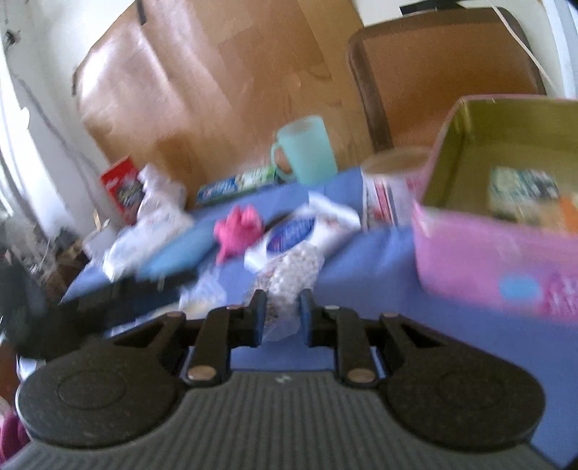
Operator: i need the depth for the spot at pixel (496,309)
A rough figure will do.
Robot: Around 5in
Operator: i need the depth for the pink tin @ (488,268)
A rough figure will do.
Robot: Around 5in
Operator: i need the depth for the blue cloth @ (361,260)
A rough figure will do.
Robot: Around 9in
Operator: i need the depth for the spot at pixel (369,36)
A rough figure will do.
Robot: Around 13in
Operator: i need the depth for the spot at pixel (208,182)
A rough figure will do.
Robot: Around 25in
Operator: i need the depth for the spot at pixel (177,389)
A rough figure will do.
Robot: Around 2in
